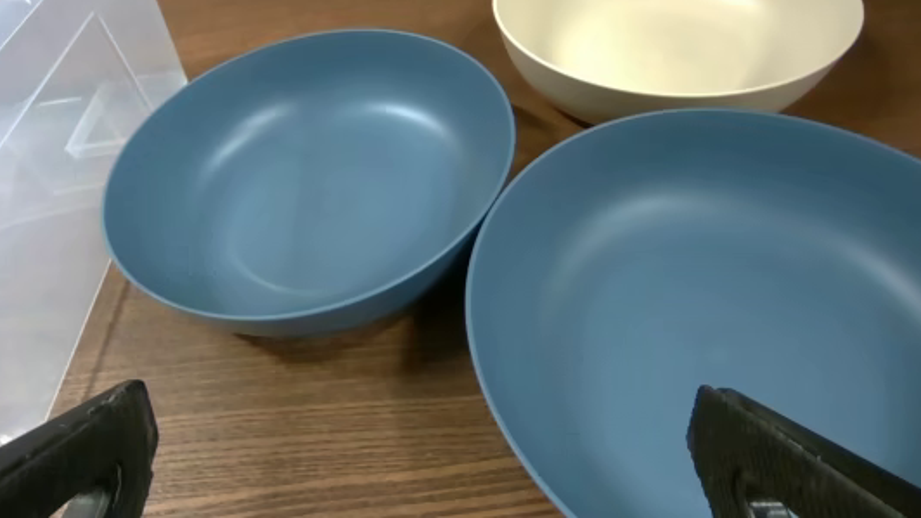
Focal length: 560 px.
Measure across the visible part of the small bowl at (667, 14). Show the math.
Physical size ~ 19.1 cm
Edges: (500, 29), (861, 5)
Size in pixels = sqrt((861 - 500)**2 + (29 - 5)**2) = 362 px
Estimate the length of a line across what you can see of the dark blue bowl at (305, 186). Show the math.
Physical size ~ 18.9 cm
Edges: (106, 237), (513, 135)
Size in pixels = sqrt((513 - 106)**2 + (237 - 135)**2) = 420 px
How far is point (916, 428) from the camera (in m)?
0.199
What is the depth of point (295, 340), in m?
0.255
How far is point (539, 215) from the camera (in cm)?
24.7
